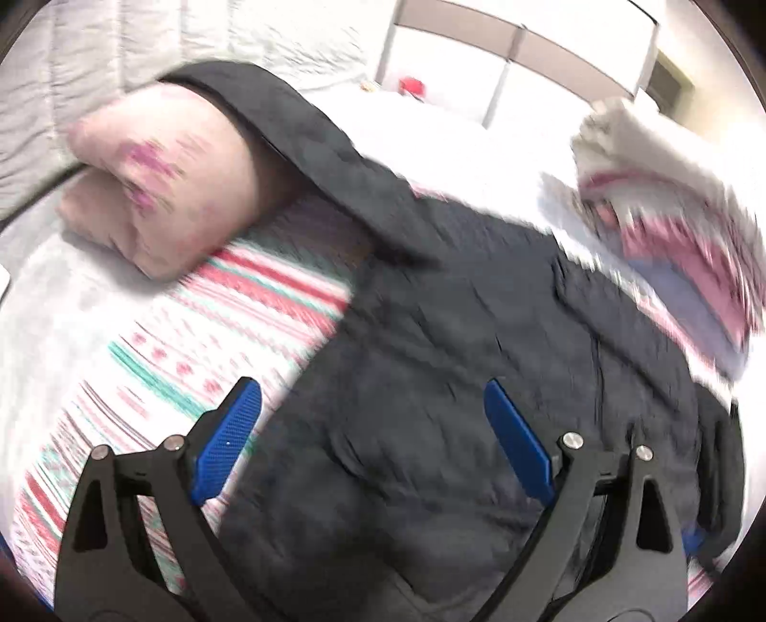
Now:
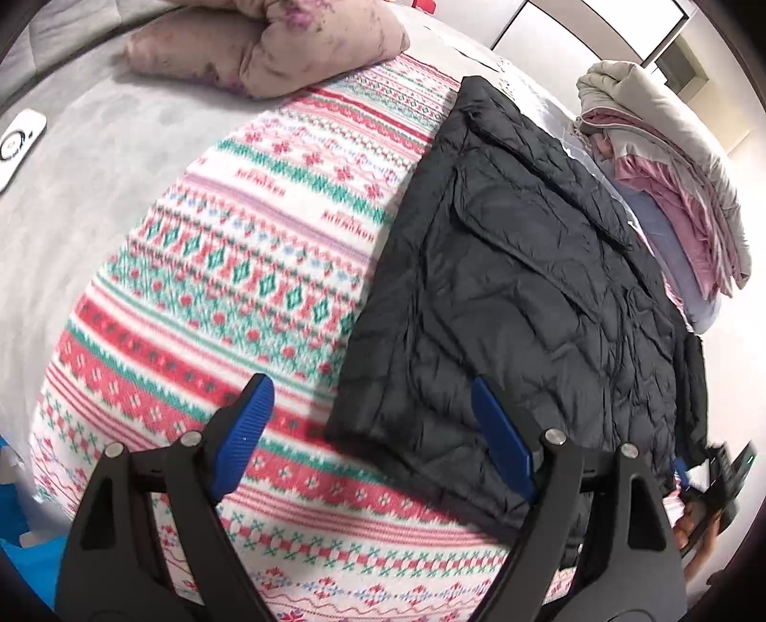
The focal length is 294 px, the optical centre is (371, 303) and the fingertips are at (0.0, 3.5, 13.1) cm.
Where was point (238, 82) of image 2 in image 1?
[133, 265]
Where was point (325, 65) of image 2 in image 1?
[204, 236]
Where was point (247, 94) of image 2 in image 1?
[144, 274]
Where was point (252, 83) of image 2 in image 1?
[142, 264]
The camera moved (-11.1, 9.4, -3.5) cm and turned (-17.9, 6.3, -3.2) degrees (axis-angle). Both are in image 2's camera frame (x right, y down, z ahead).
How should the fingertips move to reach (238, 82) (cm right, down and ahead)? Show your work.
Same point in image 1: (133, 265)
Lens distortion: too large to triangulate
Depth by eye ≈ 18.4 cm
Right of the camera ≈ -11.8 cm
Down from the camera ≈ -19.5 cm
From the fingertips = (right, down, depth) - fingertips = (-11.8, -19.5, 18.4) - (0.0, 3.5, 13.1) = (-11.8, -23.0, 5.3) cm
Would the fingertips close on that exact spot? no
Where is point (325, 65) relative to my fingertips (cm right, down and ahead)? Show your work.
Same point in image 1: (204, 236)
Lens distortion: too large to triangulate
Depth by eye ≈ 20.0 cm
Right of the camera ≈ -4.2 cm
Down from the camera ≈ -21.7 cm
From the fingertips = (right, down, depth) - fingertips = (-4.2, -21.7, 20.0) - (0.0, 3.5, 13.1) = (-4.2, -25.2, 6.9) cm
Would the fingertips close on that exact spot? no
